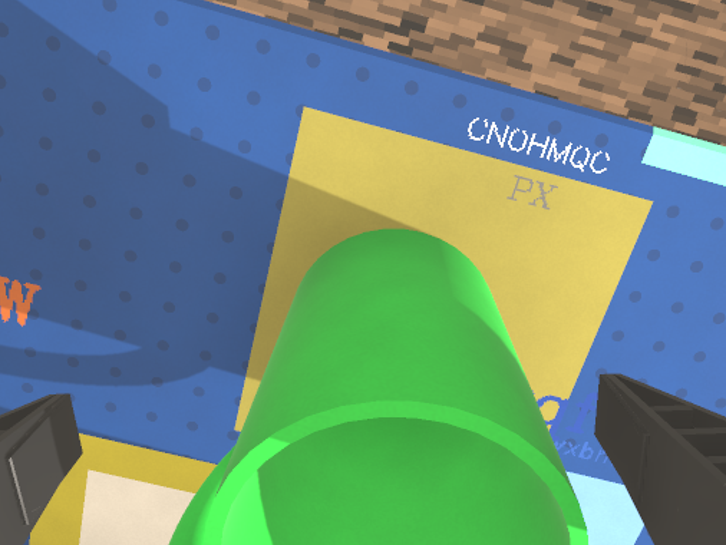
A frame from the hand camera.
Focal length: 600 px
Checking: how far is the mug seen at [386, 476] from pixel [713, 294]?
About 117 millimeters
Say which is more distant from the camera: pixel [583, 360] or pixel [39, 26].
Pixel [583, 360]
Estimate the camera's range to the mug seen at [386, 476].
About 172 millimeters
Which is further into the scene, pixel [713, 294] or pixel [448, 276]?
Pixel [713, 294]
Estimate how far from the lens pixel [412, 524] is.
About 154 millimeters
